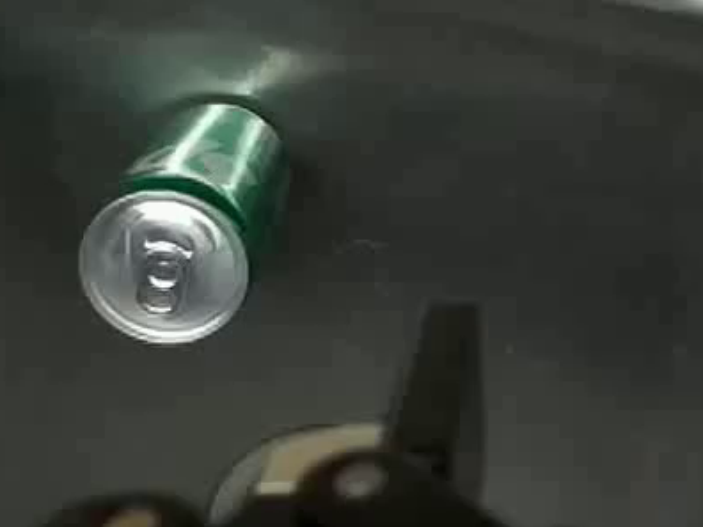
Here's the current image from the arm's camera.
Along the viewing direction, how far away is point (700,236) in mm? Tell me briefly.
Judging by eye, point (700,236) is 526mm from the camera.
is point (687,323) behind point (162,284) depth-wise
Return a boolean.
true
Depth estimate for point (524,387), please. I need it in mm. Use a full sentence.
From where the picture was taken, point (524,387) is about 560mm away.
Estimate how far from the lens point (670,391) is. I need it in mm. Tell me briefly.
From the viewpoint of this photo, point (670,391) is 552mm away.
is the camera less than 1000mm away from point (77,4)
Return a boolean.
true
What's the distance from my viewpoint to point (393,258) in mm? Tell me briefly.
The distance between the lens and point (393,258) is 545mm.
